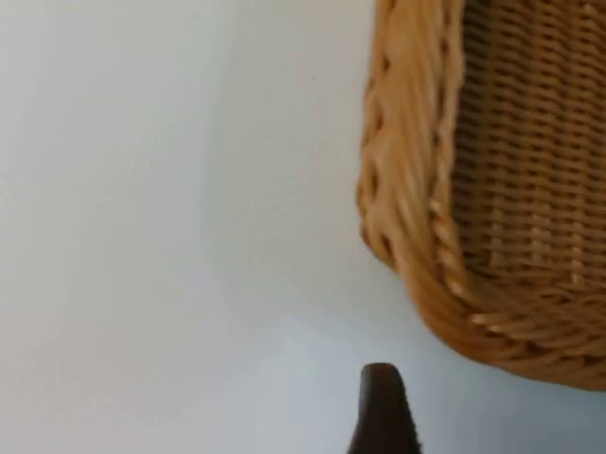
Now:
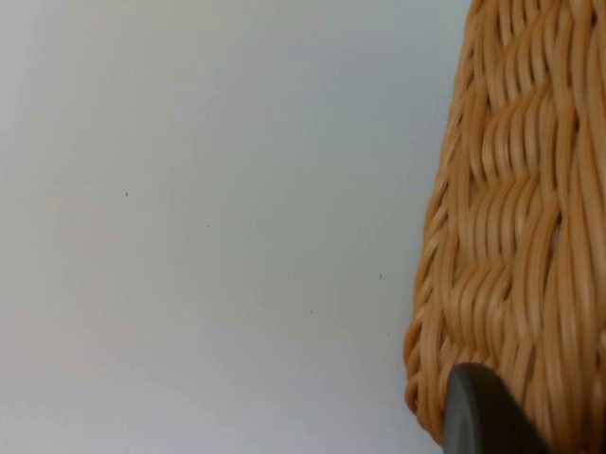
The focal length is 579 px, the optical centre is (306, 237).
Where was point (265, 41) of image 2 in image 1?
out of view
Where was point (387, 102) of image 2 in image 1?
out of view
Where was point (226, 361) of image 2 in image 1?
[268, 180]
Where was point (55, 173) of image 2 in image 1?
out of view
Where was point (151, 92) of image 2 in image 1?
out of view
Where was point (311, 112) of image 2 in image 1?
out of view
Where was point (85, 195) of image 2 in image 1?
out of view
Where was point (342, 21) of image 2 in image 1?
out of view
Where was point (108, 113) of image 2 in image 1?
out of view
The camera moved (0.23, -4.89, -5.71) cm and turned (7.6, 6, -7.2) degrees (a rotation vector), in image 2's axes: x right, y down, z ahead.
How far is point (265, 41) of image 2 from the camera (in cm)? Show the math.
Match in image 1: out of view, so can't triangulate
Estimated depth ≈ 27.4 cm
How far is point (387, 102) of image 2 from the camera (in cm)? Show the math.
Match in image 1: out of view, so can't triangulate
Estimated depth ≈ 30.5 cm
